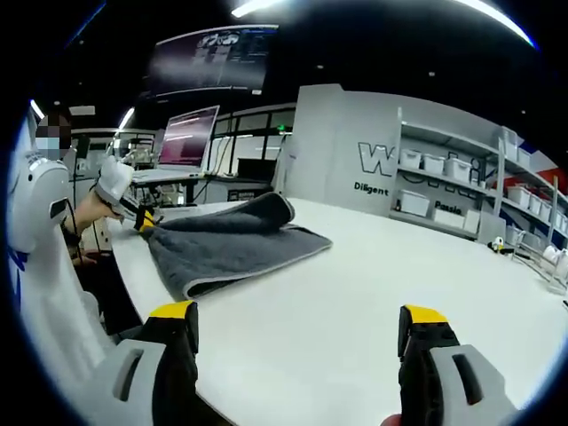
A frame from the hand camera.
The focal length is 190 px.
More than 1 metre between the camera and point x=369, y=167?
Yes.
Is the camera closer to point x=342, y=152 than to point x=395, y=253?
No.
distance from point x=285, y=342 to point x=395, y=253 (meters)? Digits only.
0.41
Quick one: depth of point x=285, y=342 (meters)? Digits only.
0.16
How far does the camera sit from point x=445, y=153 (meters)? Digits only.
1.98
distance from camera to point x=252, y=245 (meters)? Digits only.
0.36
